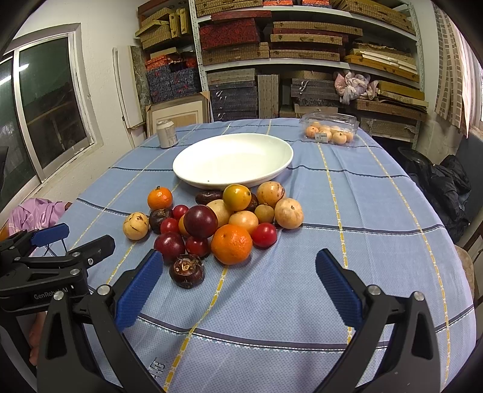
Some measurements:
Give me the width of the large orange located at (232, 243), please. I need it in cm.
Roughly 4.6 cm
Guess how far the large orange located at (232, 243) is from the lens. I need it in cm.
Roughly 20.0 cm
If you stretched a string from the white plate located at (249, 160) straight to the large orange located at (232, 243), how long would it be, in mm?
Roughly 264 mm
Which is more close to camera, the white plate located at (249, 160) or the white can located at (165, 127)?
The white plate
